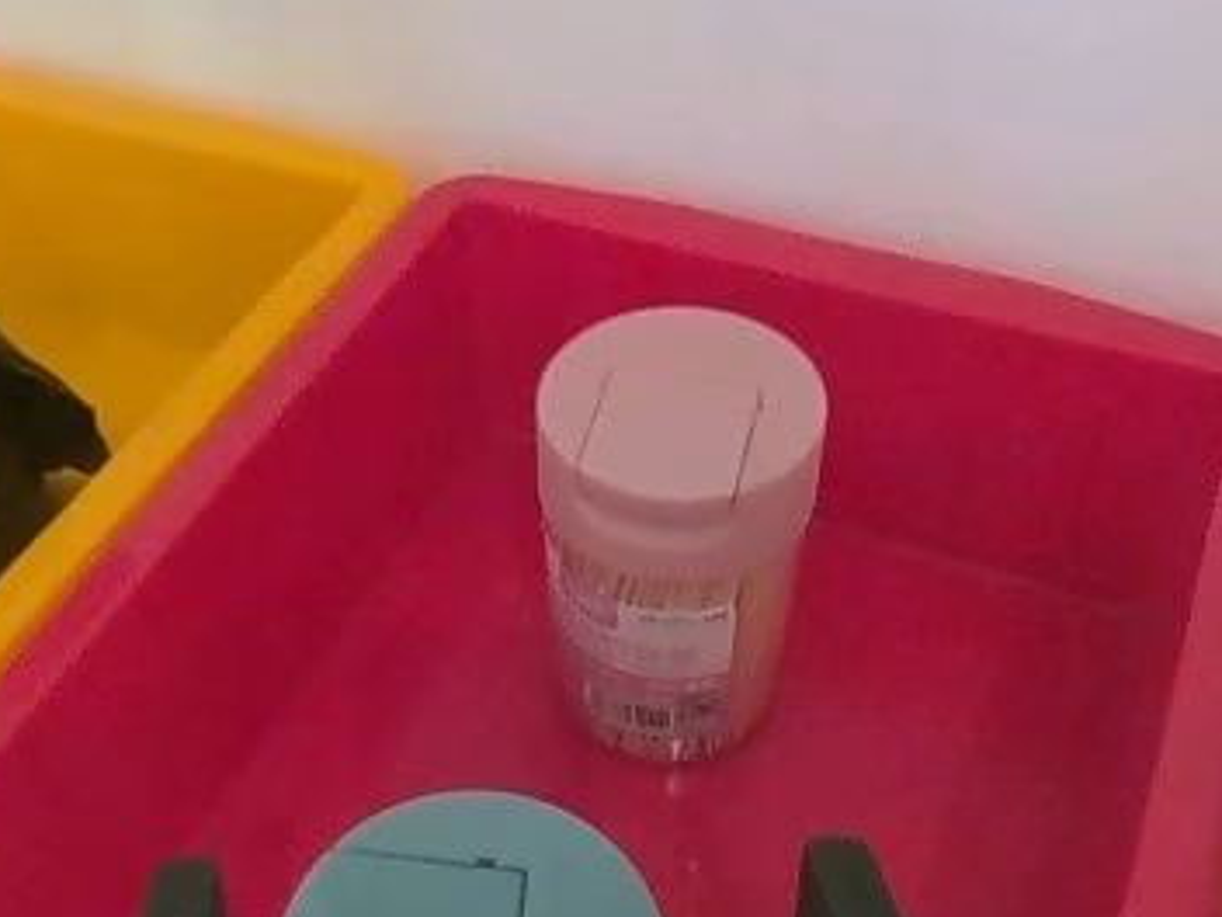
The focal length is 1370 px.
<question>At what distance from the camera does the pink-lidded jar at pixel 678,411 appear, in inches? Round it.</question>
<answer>9 inches</answer>
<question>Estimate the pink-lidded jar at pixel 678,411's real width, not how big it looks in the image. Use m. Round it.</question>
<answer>0.04 meters</answer>
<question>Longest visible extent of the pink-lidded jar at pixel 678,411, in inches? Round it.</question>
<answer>4 inches</answer>
